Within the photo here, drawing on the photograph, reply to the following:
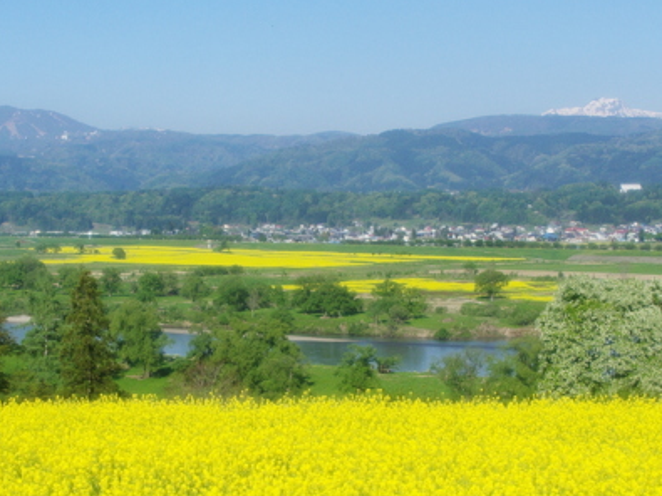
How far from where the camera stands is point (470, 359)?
44678 millimetres

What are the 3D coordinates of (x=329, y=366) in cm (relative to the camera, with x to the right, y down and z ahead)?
(0, 613, 5309)

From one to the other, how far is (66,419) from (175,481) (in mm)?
4368

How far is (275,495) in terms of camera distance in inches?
353

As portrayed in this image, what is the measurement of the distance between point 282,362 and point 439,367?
7522mm

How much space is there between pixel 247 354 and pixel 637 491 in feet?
125

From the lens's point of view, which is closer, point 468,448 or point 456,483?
point 456,483

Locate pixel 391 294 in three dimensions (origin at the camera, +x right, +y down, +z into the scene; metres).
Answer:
(4.43, 3.30, 72.68)

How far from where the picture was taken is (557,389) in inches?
867

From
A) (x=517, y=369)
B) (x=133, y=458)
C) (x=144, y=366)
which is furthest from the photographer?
(x=144, y=366)

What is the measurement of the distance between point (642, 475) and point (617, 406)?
17.6ft

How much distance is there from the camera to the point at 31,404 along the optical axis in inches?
616

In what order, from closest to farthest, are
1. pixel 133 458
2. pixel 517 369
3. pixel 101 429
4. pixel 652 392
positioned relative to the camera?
pixel 133 458, pixel 101 429, pixel 652 392, pixel 517 369

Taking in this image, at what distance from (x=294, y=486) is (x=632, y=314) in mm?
14774

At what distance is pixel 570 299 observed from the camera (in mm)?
23991

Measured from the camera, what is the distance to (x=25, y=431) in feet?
42.6

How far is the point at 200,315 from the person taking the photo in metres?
71.1

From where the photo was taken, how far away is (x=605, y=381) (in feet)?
71.1

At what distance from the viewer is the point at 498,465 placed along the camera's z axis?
10023 mm

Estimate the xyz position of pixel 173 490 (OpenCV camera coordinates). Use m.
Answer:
(-1.44, 2.24, 9.61)

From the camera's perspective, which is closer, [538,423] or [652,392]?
[538,423]

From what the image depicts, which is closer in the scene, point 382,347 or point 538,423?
point 538,423

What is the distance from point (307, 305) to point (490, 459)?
6645cm
